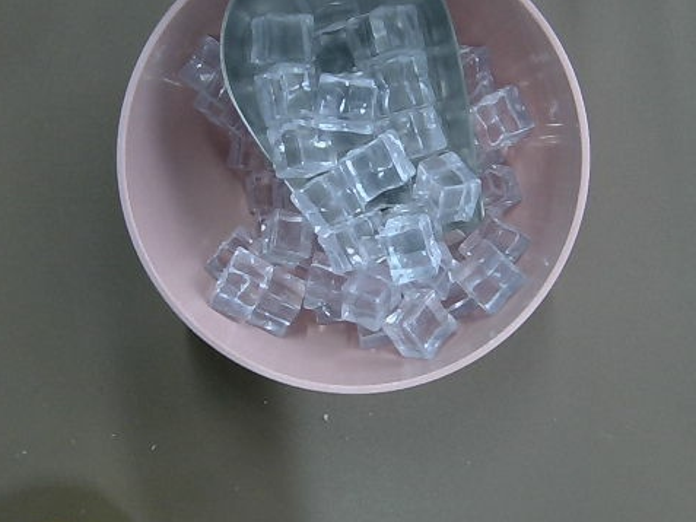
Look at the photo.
### For this image, is the camera closer to the spot at (685,158) or not, when compared with the spot at (581,159)? Write 1 for yes and 0 for no.
0

### How far does the spot at (9,505) lie from the point of view of this shot? Tell me briefly.
It's about 15.3 inches away.

### Tell me the distance between the spot at (9,505) and the spot at (685,158). Tell me briefly.
Close to 17.0 inches.

### Distance of the spot at (550,2) from the lens? Tell me briefly.
About 14.9 inches from the camera.

### Give me the range from the camera to the spot at (250,204). Tell me briefly.
It's about 14.5 inches away.

